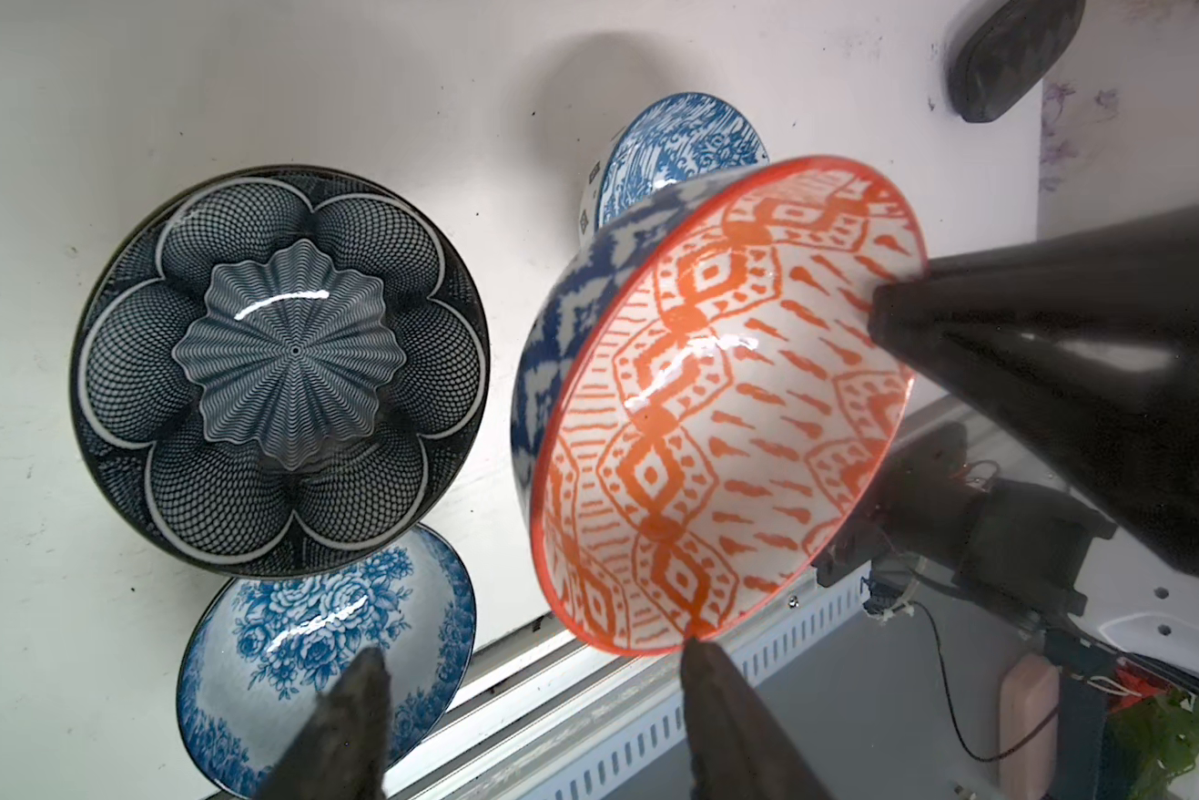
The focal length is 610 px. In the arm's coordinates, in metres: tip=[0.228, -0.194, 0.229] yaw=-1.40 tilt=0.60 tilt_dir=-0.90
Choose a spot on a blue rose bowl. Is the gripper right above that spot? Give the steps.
Blue rose bowl: at (326, 640)
Spot straight below the gripper: (329, 399)
Offset right in the picture ~ 0.000 m
Offset up in the picture ~ -0.128 m
Picture right, in the arm's axes = (cos(yaw), sin(yaw)) = (cos(-1.40), sin(-1.40)) = (0.170, -0.985)
Picture up, in the arm's axes = (-sin(yaw), cos(yaw)) = (0.985, 0.170)
Move = offset right * picture right + offset up * picture up = 0.000 * (0.170, -0.985) + (-0.128) * (0.985, 0.170) = (-0.126, -0.022) m
Target = tip + move = (0.228, -0.194) + (-0.126, -0.022) = (0.102, -0.216) m
Length of the move = sqrt((-0.126)**2 + (-0.022)**2) = 0.128 m
Lined up (within 0.02 m)? 0.128 >= 0.02, so no
